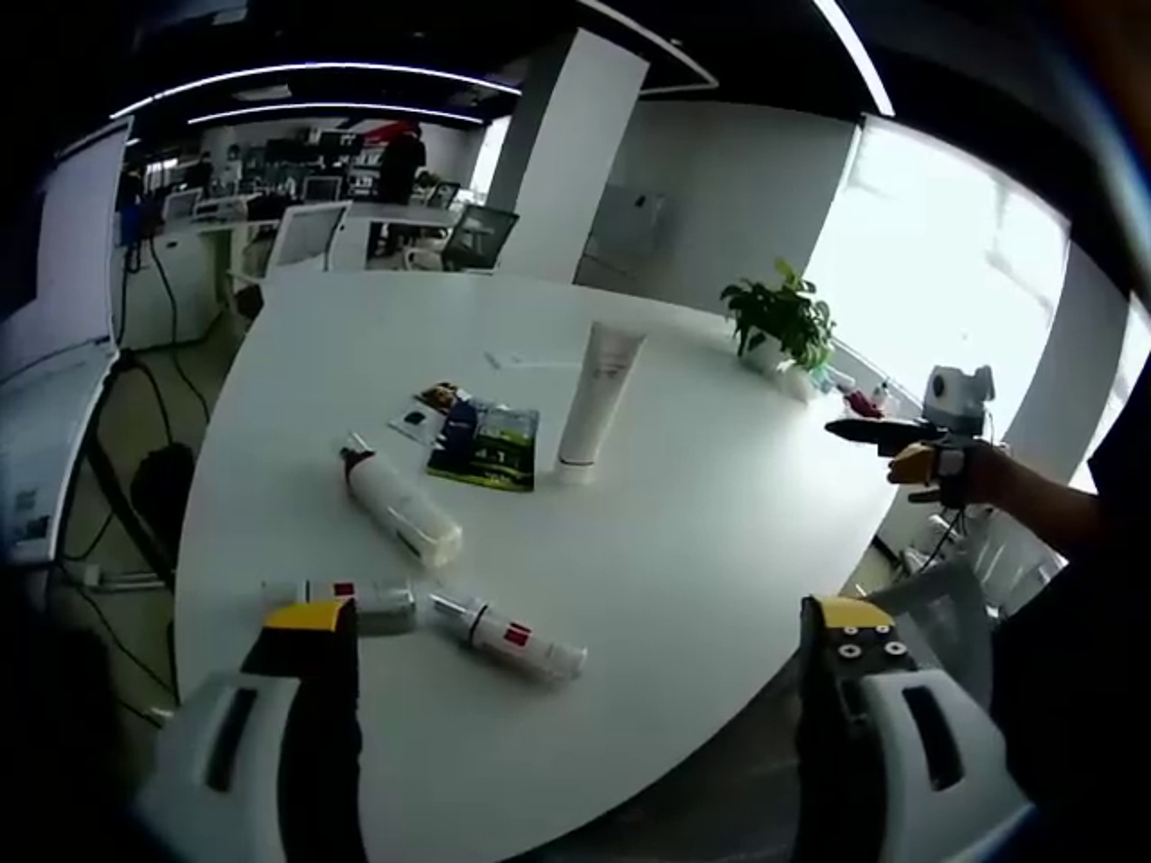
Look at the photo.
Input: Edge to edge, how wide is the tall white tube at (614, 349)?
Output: 1.7 inches
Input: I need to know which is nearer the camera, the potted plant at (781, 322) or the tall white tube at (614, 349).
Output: the tall white tube
